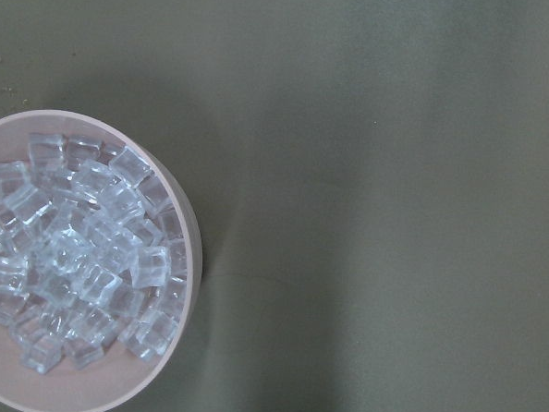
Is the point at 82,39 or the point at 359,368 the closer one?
the point at 359,368

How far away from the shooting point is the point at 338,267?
1.108 feet

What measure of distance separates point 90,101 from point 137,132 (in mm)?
52

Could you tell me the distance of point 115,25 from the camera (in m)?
0.362

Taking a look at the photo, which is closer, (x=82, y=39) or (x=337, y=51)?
(x=337, y=51)

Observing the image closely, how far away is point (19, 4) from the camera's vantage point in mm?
377

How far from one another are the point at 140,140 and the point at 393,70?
0.214 metres

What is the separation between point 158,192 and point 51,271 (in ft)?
0.333

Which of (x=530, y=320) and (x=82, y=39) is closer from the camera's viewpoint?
(x=530, y=320)

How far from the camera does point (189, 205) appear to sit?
0.300m

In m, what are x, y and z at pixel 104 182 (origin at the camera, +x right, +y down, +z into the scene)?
(-0.122, -0.017, 0.306)

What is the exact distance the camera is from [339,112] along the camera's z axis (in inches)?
13.08

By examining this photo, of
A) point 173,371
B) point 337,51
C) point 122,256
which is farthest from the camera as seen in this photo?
point 173,371

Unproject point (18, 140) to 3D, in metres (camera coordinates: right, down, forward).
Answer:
(-0.182, -0.046, 0.302)

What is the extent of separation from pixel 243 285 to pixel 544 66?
11.05 inches

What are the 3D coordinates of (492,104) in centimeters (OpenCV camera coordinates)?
(16.1, -7.5, 31.3)

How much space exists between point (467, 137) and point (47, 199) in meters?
0.315

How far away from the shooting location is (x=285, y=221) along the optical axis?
0.343 m

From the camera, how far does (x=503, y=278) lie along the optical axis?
0.317 m

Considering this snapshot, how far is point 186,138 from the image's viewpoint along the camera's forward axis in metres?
0.355

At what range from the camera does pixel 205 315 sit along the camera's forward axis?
1.177ft

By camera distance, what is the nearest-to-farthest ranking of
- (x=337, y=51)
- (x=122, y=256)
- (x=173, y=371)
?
(x=122, y=256), (x=337, y=51), (x=173, y=371)

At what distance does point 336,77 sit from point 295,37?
46 mm
